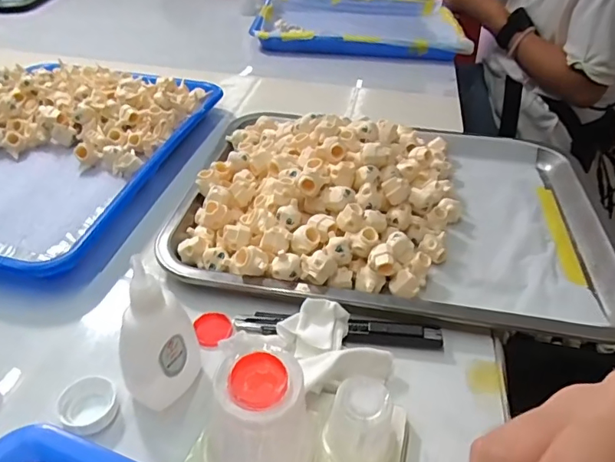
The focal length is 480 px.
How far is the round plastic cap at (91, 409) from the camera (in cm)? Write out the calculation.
Edges: (56, 405), (118, 405)
Physical size ≈ 3.5 cm
Size in the image = 118 - 56 = 62 px
Distance = focal length * physical size / size in the image = 480 * 3.5 / 62 = 27.1 cm
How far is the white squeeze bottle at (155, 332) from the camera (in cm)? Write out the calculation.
Edges: (139, 256), (139, 403)
Physical size ≈ 7.8 cm
Size in the image = 403 - 256 = 147 px
Distance = focal length * physical size / size in the image = 480 * 7.8 / 147 = 25.5 cm
